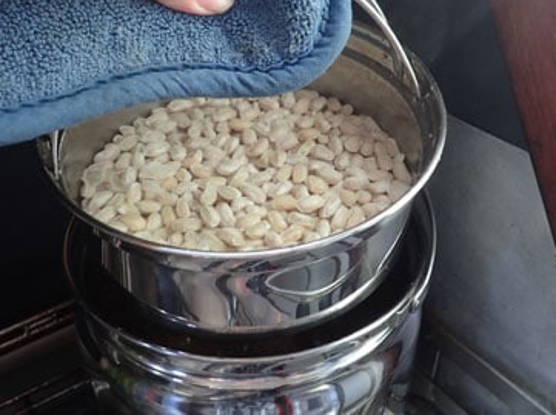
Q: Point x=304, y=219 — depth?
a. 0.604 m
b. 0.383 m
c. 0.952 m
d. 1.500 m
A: a
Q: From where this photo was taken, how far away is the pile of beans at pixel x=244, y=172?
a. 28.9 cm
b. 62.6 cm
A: b
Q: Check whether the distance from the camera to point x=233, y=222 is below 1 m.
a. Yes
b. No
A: a
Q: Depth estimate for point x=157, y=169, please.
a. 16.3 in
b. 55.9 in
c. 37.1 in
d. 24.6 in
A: d
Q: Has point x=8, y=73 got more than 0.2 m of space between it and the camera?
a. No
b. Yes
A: b
